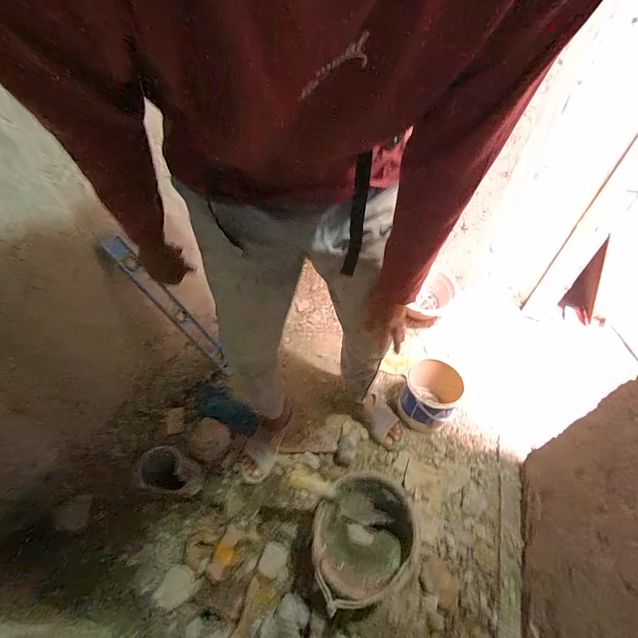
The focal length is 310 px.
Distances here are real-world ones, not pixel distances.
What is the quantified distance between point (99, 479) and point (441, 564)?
1039mm

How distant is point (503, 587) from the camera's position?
2.403 feet

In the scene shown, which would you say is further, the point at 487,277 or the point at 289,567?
the point at 487,277

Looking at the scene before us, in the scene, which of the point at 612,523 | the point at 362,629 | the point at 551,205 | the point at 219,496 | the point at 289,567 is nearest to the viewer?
the point at 612,523

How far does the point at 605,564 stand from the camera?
51.1cm

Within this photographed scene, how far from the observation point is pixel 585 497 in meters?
0.60

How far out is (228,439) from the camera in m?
1.02

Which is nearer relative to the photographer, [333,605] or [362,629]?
[333,605]

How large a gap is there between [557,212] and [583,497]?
94.2cm

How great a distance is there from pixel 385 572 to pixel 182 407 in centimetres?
87.5

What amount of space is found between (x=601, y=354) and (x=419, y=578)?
4.331ft

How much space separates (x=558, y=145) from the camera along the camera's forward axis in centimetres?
97.2

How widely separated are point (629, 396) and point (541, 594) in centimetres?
47.6

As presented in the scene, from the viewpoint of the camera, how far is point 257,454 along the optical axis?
101.2cm

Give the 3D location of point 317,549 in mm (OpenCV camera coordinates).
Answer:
(-2, 543, 714)

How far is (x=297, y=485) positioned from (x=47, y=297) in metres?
0.84

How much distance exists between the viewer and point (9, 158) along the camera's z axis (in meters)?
0.65

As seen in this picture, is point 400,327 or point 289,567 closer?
point 400,327

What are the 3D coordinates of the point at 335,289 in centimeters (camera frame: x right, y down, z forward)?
(4.0, -6.7, 70.3)

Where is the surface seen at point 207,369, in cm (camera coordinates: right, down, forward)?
(-46.9, 21.4, 131.9)

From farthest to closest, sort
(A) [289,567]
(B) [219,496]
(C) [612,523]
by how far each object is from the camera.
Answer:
1. (B) [219,496]
2. (A) [289,567]
3. (C) [612,523]

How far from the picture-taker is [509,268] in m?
1.27

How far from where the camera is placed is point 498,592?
732mm
